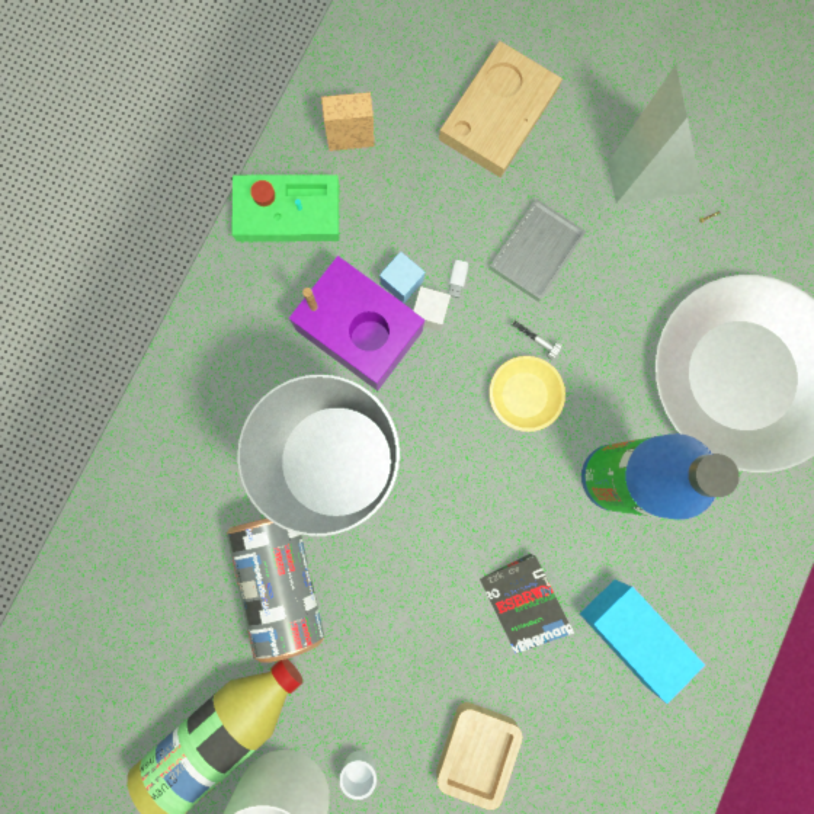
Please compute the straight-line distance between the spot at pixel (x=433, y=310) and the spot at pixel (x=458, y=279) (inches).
2.0 in.
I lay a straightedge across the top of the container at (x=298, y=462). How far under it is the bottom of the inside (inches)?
6.9 in.
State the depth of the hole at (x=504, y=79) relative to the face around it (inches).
0.3 in.
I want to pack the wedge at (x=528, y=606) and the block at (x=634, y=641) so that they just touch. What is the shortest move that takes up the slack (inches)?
0.7 in.
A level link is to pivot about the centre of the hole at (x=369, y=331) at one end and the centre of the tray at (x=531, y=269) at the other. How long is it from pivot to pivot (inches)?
7.7 in.
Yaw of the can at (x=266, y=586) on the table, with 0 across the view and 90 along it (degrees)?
76°.
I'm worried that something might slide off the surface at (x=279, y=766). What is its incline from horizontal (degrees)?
90°.
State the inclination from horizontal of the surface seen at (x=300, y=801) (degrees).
90°.
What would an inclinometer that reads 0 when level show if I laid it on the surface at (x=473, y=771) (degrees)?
0°.
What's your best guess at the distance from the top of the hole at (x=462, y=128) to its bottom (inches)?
0.3 in.
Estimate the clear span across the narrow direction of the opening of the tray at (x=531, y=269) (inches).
2.2 in.
